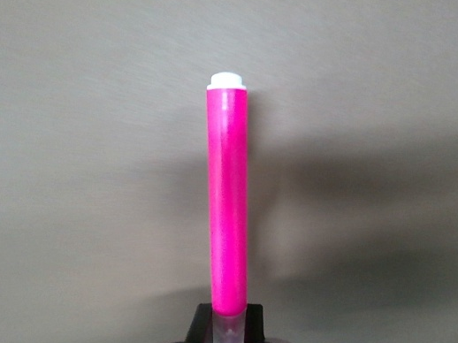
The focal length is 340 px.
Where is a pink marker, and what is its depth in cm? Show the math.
Pixel: (226, 95)
Edge pixels: (227, 72), (227, 316)
Size in pixels = 316 − 72 = 244 px
Actual size ≈ 9.6 cm
Depth = focal length × actual size ÷ size in pixels = 340 × 9.6 ÷ 244 = 13.4 cm
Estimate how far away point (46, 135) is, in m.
0.169
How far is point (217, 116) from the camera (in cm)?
12.9
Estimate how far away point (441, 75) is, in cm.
15.1
